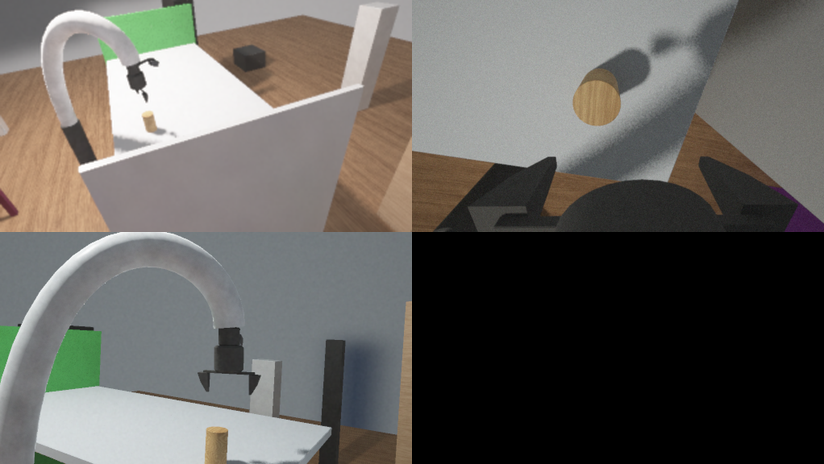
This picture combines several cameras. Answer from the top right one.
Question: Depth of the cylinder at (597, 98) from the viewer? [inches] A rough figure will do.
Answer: Roughly 8 in.

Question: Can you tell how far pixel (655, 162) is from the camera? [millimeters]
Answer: Roughly 355 mm.

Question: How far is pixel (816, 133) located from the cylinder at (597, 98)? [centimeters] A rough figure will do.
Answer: Roughly 54 cm.

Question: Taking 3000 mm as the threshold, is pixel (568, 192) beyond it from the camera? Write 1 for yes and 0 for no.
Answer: 0

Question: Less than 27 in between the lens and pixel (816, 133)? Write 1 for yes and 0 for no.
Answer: 1

